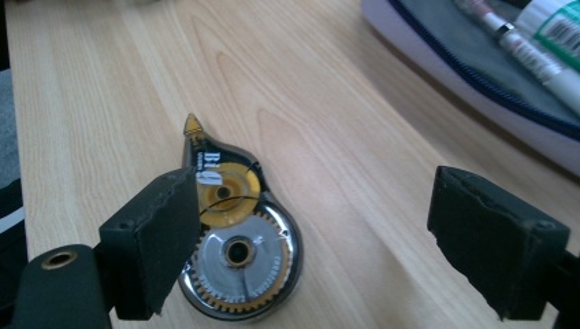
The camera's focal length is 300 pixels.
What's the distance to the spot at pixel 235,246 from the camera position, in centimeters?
About 11.4 cm from the camera.
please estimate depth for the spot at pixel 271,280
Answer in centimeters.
The spot at pixel 271,280 sits about 11.1 cm away.
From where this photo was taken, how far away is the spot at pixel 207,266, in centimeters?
Estimated at 11.0 cm.
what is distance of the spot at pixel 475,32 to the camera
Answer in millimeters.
181 mm.
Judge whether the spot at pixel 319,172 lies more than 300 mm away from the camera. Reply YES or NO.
NO
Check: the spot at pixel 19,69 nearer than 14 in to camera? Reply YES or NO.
YES
